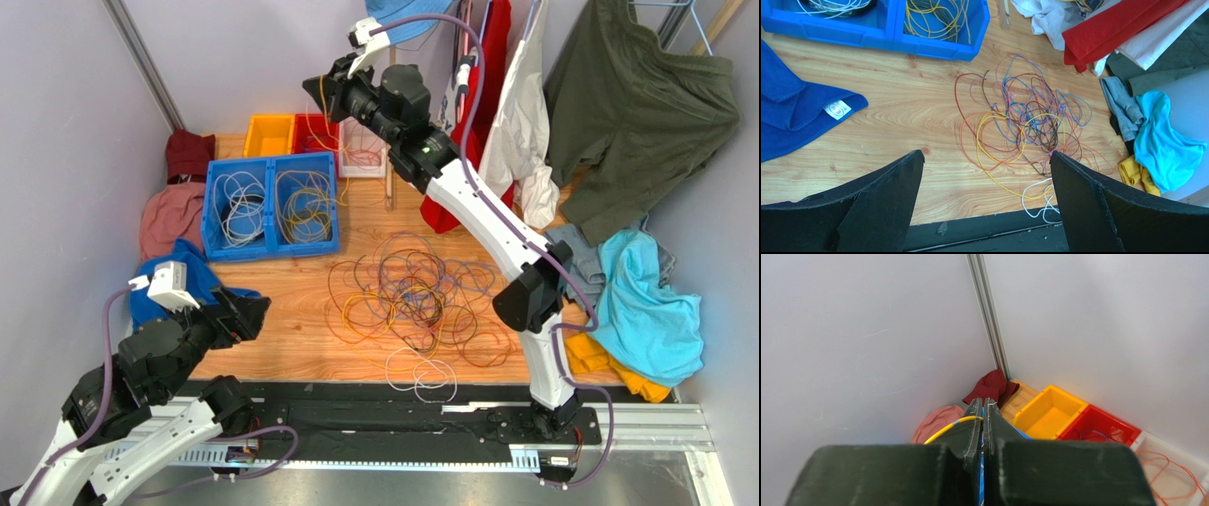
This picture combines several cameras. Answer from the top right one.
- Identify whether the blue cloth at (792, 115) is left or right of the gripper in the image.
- I'm going with left.
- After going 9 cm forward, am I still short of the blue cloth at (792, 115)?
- yep
